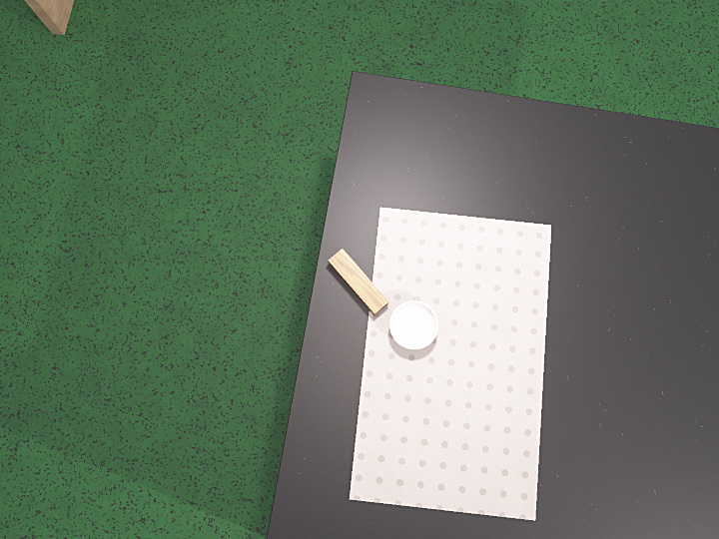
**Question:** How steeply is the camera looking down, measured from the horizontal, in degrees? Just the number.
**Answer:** 79

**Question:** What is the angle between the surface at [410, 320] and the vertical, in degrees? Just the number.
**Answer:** 89

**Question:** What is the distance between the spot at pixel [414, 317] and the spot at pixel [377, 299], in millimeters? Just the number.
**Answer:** 73

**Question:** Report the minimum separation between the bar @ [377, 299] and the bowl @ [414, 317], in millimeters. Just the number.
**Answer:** 18

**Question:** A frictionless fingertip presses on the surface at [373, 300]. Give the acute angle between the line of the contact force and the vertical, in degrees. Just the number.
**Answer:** 1

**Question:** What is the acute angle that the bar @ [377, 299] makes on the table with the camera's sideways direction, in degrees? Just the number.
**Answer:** 49

